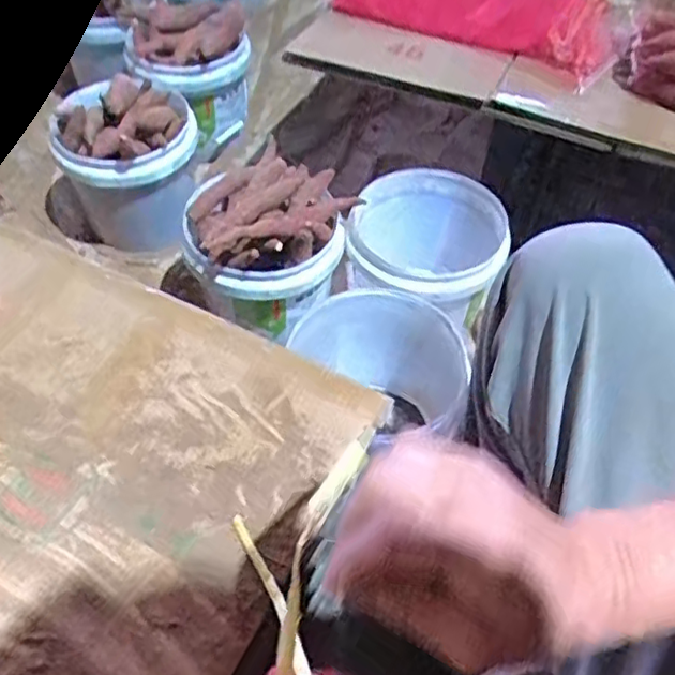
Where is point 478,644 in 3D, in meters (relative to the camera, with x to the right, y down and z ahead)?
(0.060, 0.131, 0.294)

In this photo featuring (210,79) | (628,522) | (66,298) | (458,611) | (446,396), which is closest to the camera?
(458,611)

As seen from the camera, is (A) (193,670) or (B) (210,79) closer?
(A) (193,670)

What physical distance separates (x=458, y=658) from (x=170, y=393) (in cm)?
36.0

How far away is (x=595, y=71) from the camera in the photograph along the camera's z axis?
97.1 cm

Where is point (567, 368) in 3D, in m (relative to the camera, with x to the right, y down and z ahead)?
(0.152, 0.020, 0.454)

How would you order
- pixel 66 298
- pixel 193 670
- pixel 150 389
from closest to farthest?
pixel 193 670 → pixel 150 389 → pixel 66 298

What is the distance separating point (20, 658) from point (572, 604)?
362 millimetres

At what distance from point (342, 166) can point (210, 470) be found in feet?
3.140

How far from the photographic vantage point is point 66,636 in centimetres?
46.2

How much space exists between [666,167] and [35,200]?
101.3cm

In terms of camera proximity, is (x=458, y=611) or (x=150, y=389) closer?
(x=458, y=611)

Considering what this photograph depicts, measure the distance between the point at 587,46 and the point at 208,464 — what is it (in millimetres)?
815

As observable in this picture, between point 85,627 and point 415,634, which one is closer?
point 415,634

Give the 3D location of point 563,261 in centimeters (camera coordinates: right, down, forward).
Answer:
(15.2, -5.1, 46.1)

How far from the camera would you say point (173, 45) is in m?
1.132

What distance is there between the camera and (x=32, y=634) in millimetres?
463

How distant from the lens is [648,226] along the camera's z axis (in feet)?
3.537

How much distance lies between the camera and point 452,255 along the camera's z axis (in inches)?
40.61

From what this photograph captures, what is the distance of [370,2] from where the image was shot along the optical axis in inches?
48.90

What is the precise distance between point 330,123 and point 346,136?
0.048 meters

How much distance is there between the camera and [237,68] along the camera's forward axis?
120.8cm

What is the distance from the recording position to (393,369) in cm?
91.5
